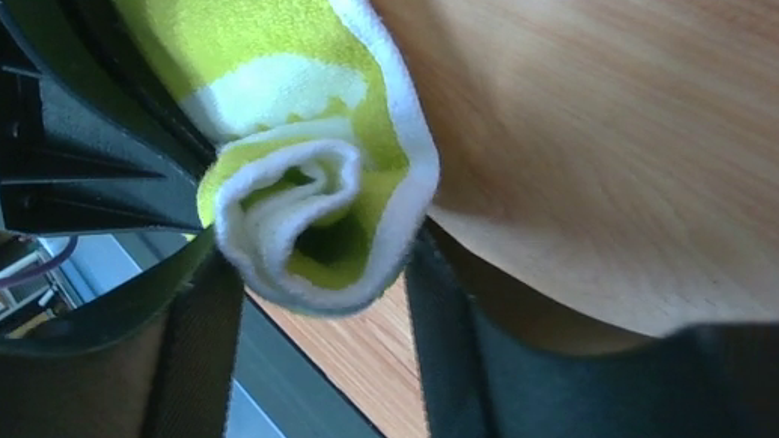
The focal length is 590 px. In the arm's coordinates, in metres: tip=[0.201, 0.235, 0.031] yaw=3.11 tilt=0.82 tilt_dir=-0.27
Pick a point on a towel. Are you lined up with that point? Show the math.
Towel: pixel (253, 21)
Going straight down, the gripper lands at: (382, 182)
Offset right in the image ~ -0.034 m
Offset up in the image ~ 0.041 m
Image right, in the arm's axes = (cos(yaw), sin(yaw)) = (cos(3.11), sin(3.11)) = (-1.000, 0.032)
Image up, in the arm's axes = (-sin(yaw), cos(yaw)) = (-0.032, -1.000)
Move = offset right * image right + offset up * image up = -0.034 * (-1.000, 0.032) + 0.041 * (-0.032, -1.000) = (0.033, -0.042) m
Target = tip + move = (0.201, 0.235) + (0.033, -0.042) = (0.234, 0.193) m
Length of the move = sqrt(0.033**2 + (-0.042)**2) = 0.053 m
Lined up (within 0.02 m)? 0.053 >= 0.02, so no
